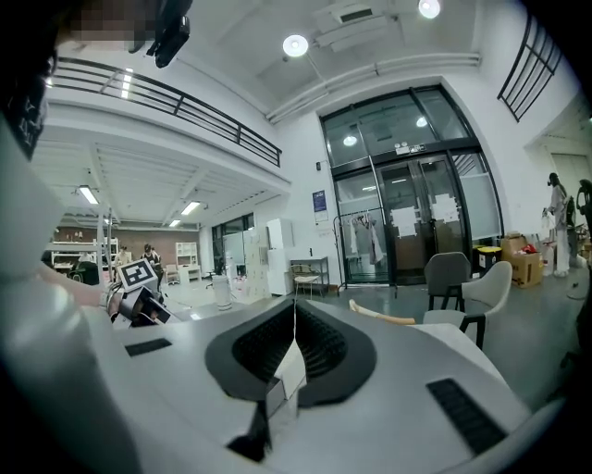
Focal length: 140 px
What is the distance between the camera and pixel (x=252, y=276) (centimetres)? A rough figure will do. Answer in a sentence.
In camera coordinates, pixel (x=252, y=276) has a depth of 332 cm.
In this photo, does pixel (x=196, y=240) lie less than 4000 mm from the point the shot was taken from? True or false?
False.
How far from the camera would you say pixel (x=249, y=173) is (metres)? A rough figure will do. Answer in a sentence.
The estimated depth of pixel (x=249, y=173) from the camera is 2.26 m.
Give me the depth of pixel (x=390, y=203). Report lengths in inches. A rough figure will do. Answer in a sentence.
Pixel (x=390, y=203) appears at a camera distance of 94 in.
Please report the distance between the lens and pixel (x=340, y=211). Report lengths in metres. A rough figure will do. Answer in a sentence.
Pixel (x=340, y=211) is at a depth of 2.93 m.
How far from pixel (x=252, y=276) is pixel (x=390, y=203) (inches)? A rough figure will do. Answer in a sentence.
Pixel (x=390, y=203) and pixel (x=252, y=276) are 137 in apart.
